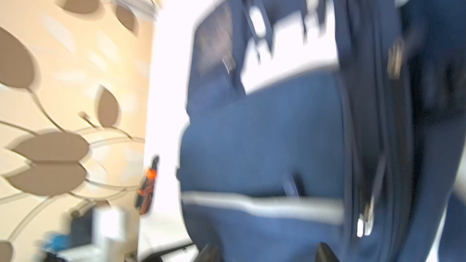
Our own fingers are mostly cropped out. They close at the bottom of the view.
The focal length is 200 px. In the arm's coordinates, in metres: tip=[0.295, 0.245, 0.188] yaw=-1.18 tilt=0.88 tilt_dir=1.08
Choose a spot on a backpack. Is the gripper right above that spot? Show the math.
Backpack: pixel (291, 170)
Going straight down, the gripper lands at: (327, 227)
Offset right in the image ~ -0.024 m
Offset up in the image ~ 0.041 m
Image right, in the arm's axes = (cos(yaw), sin(yaw)) = (cos(-1.18), sin(-1.18)) = (0.381, -0.925)
Image up, in the arm's axes = (-sin(yaw), cos(yaw)) = (0.925, 0.381)
Move = offset right * image right + offset up * image up = -0.024 * (0.381, -0.925) + 0.041 * (0.925, 0.381) = (0.029, 0.038) m
New position = tip + move = (0.295, 0.245) + (0.029, 0.038) = (0.324, 0.283) m
Distance to move = sqrt(0.029**2 + 0.038**2) = 0.048 m
Lined up (within 0.02 m)? 0.048 >= 0.02, so no
